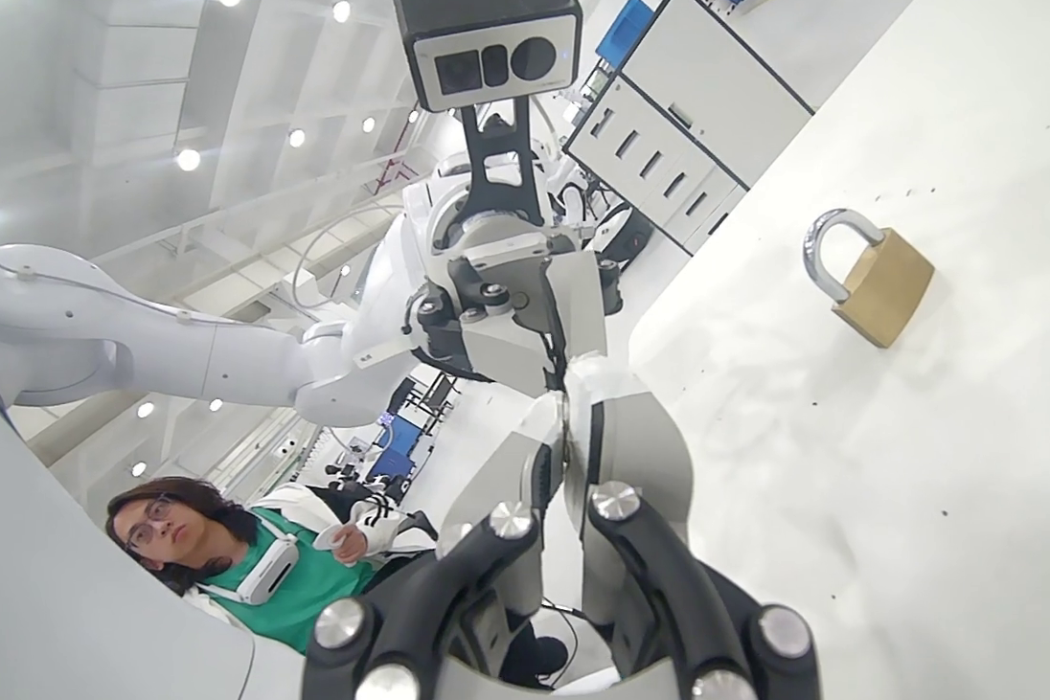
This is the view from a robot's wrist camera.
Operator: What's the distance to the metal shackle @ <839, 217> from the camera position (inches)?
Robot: Around 8.0 in.
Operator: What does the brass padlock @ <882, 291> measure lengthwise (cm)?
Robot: Around 6.2 cm.
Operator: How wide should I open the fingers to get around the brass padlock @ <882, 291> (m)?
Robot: Around 0.043 m.
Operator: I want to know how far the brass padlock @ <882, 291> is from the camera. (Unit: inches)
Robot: Around 8.0 in.
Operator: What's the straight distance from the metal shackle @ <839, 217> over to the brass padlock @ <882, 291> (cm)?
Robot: Around 3.9 cm.
